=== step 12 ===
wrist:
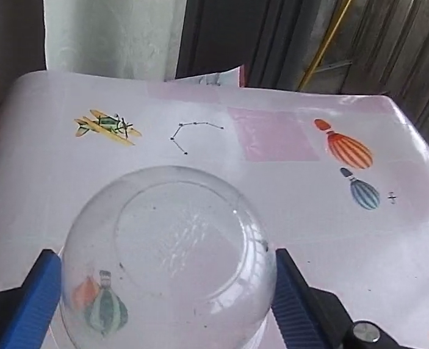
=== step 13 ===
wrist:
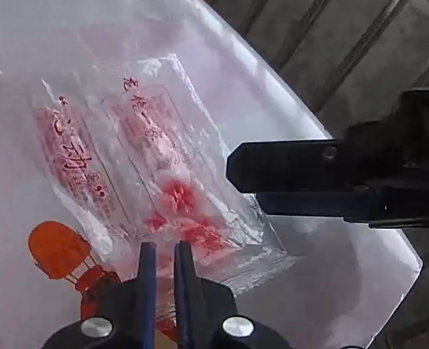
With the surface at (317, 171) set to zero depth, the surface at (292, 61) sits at 83.6 cm.
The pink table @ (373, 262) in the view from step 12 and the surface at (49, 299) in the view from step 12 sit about 32.5 cm from each other.
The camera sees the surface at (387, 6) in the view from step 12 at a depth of 136.1 cm.
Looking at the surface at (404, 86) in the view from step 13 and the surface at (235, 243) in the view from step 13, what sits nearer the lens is the surface at (235, 243) in the view from step 13.
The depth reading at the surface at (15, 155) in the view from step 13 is 14.4 cm.
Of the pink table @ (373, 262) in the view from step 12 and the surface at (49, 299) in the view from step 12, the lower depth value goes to the surface at (49, 299) in the view from step 12.
